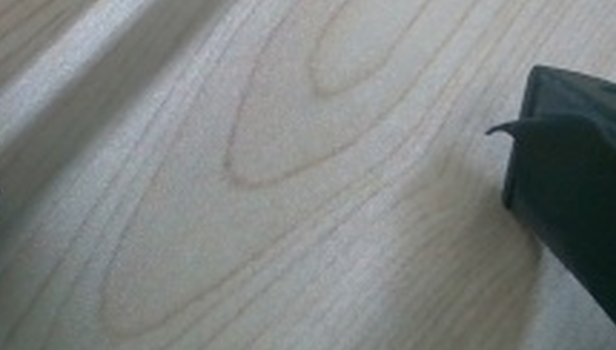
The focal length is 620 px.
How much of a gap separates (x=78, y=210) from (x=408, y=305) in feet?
0.172

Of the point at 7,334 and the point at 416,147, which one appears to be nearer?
the point at 7,334

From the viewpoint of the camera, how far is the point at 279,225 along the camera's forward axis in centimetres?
10.0

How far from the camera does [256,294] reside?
0.316 ft

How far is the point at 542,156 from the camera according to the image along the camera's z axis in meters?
0.090

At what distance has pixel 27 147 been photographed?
97mm

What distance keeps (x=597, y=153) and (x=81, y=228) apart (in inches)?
2.81

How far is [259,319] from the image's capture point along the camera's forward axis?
0.312 ft

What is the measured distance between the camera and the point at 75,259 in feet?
0.305

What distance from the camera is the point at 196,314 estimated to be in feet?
0.307

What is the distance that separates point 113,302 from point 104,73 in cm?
3.9

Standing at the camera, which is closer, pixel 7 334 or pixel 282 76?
pixel 7 334

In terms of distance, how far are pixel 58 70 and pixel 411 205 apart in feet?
0.208

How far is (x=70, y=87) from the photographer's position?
0.101 meters

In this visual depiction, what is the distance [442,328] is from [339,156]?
0.030 meters

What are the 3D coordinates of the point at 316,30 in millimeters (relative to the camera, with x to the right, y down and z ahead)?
(1, -26, 112)

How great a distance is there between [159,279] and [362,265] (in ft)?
0.103

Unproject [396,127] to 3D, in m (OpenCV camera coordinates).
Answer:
(0.015, -0.008, 0.109)

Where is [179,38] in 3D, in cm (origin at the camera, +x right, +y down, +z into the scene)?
(-2.3, -2.4, 10.7)

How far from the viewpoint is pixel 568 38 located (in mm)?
121
